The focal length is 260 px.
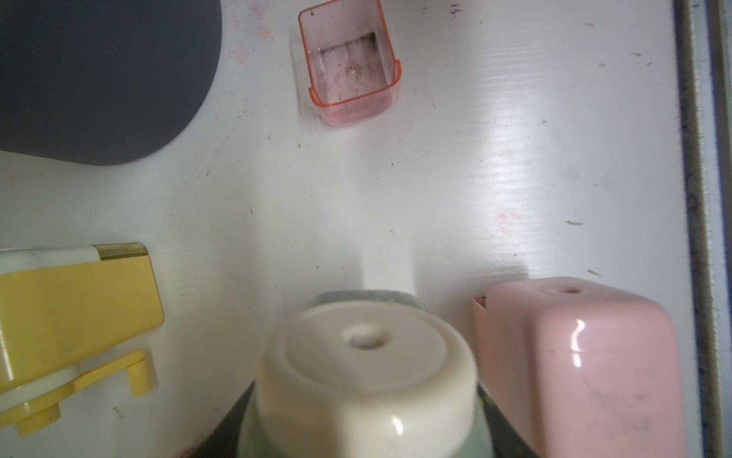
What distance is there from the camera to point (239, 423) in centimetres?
6.1

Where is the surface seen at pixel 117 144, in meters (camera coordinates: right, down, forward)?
(-0.155, -0.049, 0.160)

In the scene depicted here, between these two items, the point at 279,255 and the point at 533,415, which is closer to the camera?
the point at 533,415

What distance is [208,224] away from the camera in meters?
0.189

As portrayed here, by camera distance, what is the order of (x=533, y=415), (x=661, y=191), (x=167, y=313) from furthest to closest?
(x=167, y=313) → (x=661, y=191) → (x=533, y=415)

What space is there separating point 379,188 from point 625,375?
5.57 inches

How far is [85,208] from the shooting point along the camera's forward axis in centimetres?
20.0

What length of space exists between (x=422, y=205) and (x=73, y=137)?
20.5 centimetres

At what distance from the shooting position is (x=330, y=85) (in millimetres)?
181

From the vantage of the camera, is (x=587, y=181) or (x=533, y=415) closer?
(x=533, y=415)

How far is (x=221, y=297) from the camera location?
188mm

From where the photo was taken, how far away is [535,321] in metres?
0.096

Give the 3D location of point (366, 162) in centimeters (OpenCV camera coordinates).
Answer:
(0.1, -4.3, 17.8)

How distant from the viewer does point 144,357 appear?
0.585 feet

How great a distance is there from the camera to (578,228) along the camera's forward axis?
6.52 inches

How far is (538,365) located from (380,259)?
0.102 metres

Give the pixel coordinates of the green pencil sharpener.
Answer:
[364,368]

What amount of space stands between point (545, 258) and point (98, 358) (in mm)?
336
